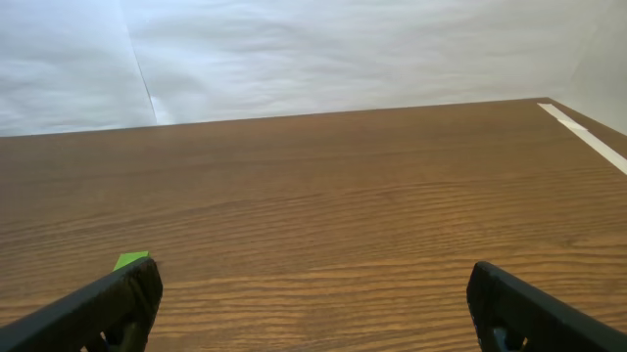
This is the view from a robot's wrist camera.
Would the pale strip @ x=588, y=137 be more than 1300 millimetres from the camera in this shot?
no
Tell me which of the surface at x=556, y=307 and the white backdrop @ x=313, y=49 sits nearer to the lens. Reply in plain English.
Of the surface at x=556, y=307 and the white backdrop @ x=313, y=49, the lower depth value goes to the surface at x=556, y=307.
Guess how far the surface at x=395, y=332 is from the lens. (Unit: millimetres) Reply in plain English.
The surface at x=395, y=332 has a depth from the camera of 261 millimetres.
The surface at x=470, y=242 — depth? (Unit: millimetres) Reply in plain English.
The surface at x=470, y=242 appears at a camera distance of 338 millimetres.
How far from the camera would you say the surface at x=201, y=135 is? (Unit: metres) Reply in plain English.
From where the picture was taken, the surface at x=201, y=135 is about 0.571 metres away.
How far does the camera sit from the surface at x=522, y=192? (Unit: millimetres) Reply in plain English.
Seen from the camera, the surface at x=522, y=192 lies at a depth of 404 millimetres.
